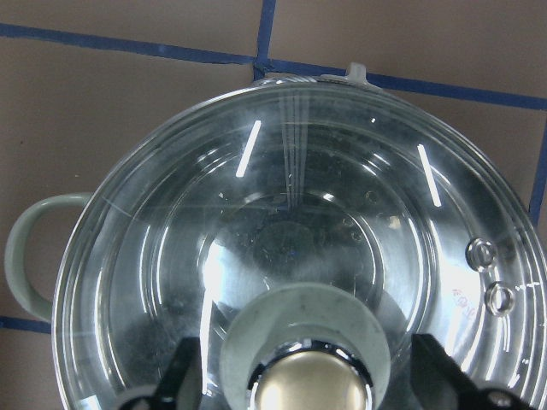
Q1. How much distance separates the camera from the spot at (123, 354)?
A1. approximately 208 millimeters

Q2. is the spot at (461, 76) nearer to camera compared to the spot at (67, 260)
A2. nope

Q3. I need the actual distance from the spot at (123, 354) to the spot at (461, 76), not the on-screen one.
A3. approximately 311 millimeters

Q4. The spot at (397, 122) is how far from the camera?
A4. approximately 188 millimeters

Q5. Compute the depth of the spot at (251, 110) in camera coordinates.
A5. approximately 189 millimeters

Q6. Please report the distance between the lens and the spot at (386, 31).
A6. approximately 312 millimeters

